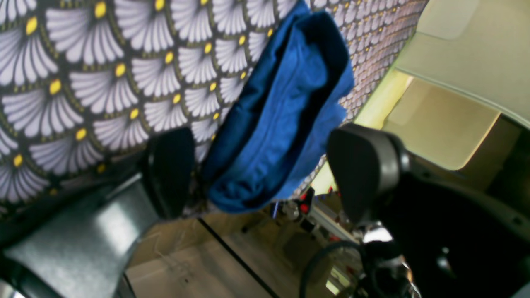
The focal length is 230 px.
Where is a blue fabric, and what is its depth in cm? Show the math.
Location: (267, 149)
Endpoints: (232, 212), (336, 27)
Apparent size = sqrt((336 - 232)**2 + (212 - 27)**2) = 212 px
Real size ~ 19.3 cm
Depth = focal length * real size / apparent size = 230 * 19.3 / 212 = 20.9 cm
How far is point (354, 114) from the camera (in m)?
0.55
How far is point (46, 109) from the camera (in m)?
0.10
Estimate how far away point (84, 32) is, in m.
0.10
